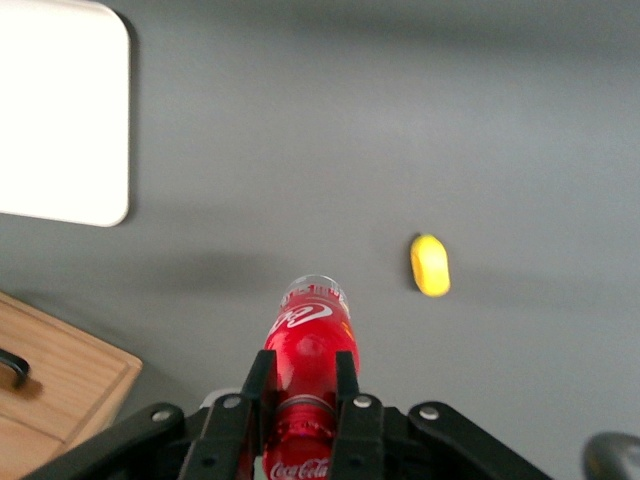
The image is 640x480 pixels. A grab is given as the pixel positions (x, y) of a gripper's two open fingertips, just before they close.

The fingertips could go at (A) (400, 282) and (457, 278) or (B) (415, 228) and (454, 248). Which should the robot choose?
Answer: A

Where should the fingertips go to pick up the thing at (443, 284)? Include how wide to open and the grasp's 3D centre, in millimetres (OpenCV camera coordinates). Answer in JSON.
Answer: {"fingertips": [[405, 267], [448, 259]], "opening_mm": 61, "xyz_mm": [143, 32, 538]}

